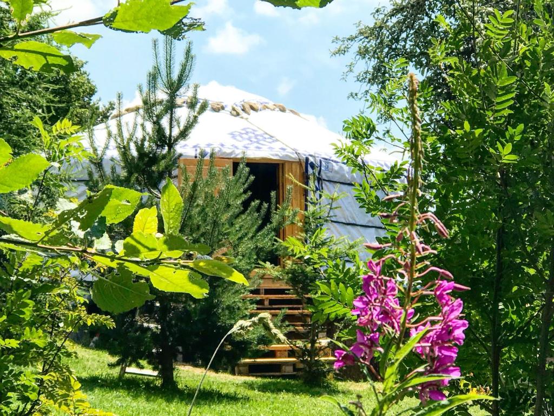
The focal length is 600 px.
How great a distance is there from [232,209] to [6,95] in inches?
121

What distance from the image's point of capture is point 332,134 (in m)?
14.6

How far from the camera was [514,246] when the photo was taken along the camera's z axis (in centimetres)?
226

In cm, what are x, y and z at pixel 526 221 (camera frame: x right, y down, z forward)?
(94, 5, 228)

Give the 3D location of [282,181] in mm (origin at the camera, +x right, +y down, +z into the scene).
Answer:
(94, -481, 11055)

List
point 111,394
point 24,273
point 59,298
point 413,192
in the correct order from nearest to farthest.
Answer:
point 413,192, point 24,273, point 59,298, point 111,394

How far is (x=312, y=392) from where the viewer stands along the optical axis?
7523 mm

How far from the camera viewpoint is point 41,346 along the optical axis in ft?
7.18

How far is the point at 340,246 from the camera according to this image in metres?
8.92

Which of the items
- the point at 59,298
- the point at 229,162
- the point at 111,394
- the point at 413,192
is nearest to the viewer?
the point at 413,192

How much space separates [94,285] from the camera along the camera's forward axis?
2.13ft

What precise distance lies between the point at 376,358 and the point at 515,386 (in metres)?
1.40

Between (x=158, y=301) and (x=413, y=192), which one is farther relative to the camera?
(x=158, y=301)

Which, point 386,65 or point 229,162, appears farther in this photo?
point 229,162

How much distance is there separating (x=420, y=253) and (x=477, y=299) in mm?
1632

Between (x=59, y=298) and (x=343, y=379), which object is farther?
(x=343, y=379)

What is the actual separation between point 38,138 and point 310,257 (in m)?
4.97

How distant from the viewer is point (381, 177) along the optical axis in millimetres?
2719

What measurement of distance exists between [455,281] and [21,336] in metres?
1.63

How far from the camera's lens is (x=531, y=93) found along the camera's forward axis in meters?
2.45

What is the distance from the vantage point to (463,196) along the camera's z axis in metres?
2.36

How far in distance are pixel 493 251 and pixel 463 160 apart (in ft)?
1.23

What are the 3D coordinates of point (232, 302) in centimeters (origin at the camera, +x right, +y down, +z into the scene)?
(-50, 107, 686)
